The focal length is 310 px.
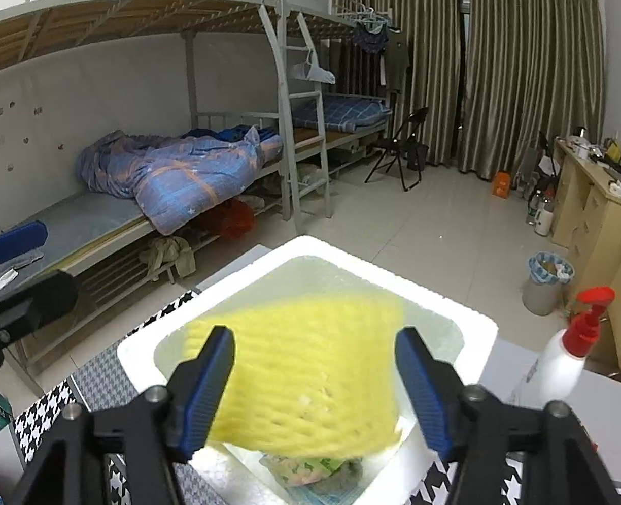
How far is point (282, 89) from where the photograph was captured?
154.1cm

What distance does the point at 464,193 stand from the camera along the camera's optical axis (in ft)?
8.903

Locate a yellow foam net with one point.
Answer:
(308, 372)

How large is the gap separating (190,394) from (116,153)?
196.0 centimetres

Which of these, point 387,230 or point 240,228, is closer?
point 240,228

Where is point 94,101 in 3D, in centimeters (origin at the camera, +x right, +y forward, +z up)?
(-145.5, 152.9, 100.4)

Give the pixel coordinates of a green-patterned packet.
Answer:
(308,467)

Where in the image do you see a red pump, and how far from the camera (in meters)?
(562, 356), 0.159 meters

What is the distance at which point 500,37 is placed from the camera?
2207 mm

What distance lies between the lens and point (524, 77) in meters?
2.306

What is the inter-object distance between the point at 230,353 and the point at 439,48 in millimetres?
3732

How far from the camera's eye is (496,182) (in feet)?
8.766

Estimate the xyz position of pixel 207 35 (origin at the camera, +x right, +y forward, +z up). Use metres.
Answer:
(-0.877, 2.060, 1.832)

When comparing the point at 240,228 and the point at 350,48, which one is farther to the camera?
the point at 350,48

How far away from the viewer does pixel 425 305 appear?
19.1 cm

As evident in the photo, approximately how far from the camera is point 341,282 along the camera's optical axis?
0.762 feet

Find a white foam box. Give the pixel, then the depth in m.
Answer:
(475, 326), 0.171 m

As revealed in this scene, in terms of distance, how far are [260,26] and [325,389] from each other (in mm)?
2779

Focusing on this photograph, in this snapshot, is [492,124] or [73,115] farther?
[492,124]

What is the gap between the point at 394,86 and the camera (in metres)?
2.996

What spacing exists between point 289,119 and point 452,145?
8.265 ft
